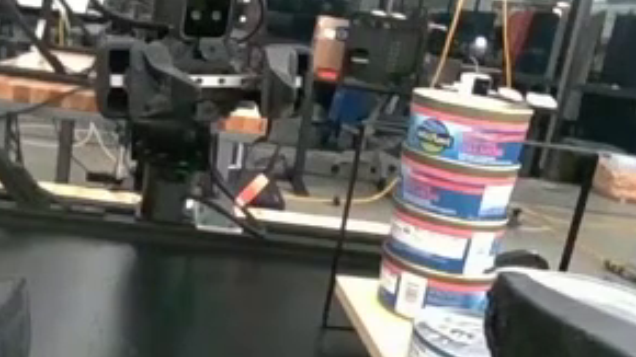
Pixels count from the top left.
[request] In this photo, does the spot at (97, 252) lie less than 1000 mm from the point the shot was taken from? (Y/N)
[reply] Y
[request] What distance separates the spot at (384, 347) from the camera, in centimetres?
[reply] 49.4 cm
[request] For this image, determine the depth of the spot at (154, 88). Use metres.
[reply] 0.553 m
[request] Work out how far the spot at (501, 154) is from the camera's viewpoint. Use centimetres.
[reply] 51.8 cm
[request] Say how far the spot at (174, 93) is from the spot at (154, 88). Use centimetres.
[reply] 2.2 cm
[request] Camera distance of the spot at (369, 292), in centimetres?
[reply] 58.7 cm
